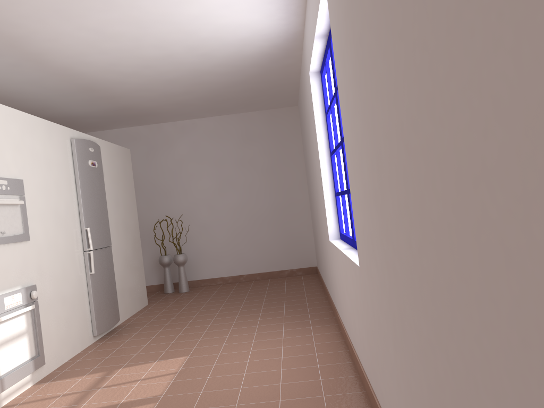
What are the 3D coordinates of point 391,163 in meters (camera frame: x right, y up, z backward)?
(0.34, 0.11, -1.33)

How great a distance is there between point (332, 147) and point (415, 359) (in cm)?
276

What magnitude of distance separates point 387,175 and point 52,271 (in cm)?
322

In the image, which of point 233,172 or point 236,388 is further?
point 233,172

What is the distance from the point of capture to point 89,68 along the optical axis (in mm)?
4281

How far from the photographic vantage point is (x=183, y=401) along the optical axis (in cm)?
270

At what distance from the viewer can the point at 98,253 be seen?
14.9 ft

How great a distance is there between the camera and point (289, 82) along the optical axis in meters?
5.61

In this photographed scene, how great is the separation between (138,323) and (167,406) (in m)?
2.42

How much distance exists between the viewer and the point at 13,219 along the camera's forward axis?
10.9 feet

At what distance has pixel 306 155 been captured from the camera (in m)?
6.26

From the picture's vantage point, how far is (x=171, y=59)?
430 centimetres

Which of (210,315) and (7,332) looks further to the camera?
(210,315)

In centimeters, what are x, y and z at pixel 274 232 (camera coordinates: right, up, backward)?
(4, -43, -701)

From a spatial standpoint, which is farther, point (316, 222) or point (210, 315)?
point (316, 222)

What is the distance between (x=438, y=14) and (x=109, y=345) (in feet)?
13.4

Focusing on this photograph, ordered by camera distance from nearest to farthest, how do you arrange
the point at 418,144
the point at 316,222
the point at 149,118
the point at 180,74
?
1. the point at 418,144
2. the point at 180,74
3. the point at 316,222
4. the point at 149,118

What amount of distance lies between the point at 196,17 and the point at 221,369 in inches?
98.9

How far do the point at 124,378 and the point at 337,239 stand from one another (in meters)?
1.94

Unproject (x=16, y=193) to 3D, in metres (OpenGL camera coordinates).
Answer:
(-1.83, 0.08, -3.38)

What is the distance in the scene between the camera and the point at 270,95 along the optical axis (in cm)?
614

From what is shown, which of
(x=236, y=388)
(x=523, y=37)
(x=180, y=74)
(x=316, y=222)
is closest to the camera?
(x=523, y=37)

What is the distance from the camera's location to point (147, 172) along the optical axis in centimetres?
708
